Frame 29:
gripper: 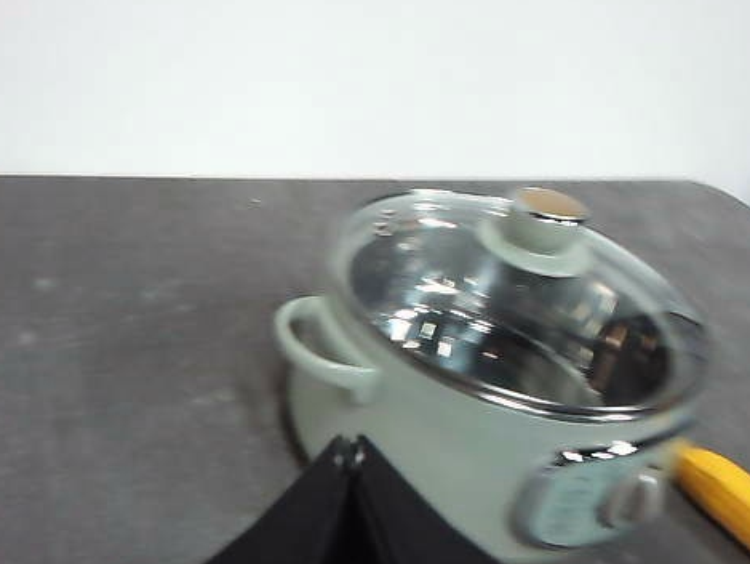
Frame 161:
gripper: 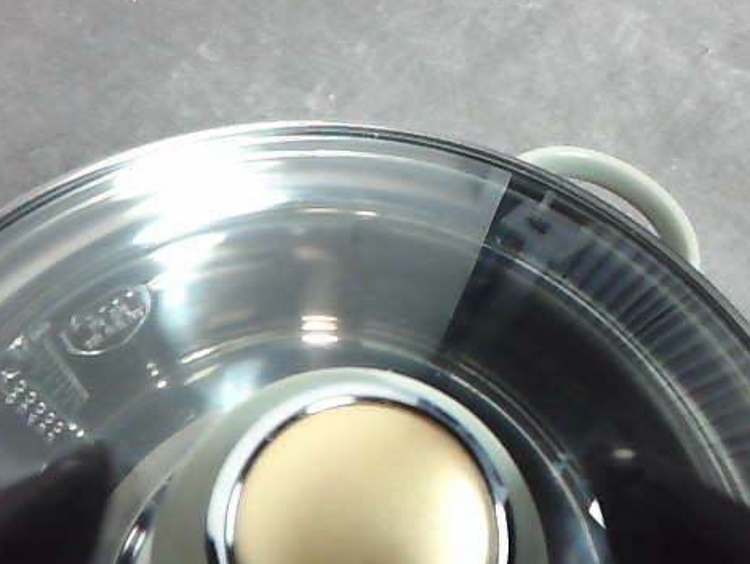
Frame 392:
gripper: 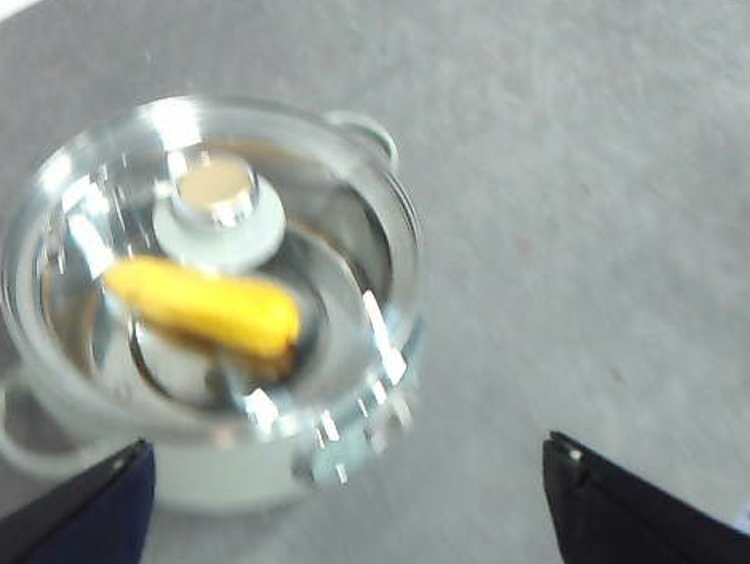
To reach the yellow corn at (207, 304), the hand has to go left.
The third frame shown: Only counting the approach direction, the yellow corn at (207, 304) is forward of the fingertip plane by 13.2 in.
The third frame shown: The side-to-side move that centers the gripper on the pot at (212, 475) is 3.0 in left.
